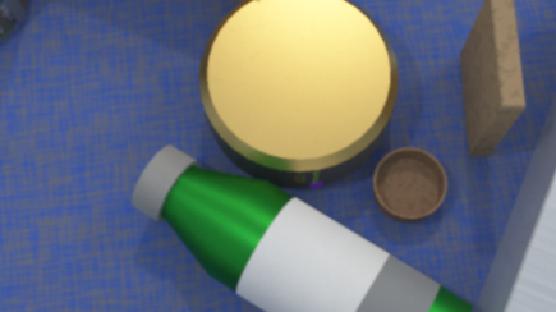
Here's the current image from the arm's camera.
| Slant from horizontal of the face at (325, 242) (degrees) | 26 |
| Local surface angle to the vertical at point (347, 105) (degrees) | 90 |
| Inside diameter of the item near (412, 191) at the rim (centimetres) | 3 |
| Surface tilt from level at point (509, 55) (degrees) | 0 |
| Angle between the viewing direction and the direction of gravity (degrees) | 18 |
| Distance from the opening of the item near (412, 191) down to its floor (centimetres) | 1 |
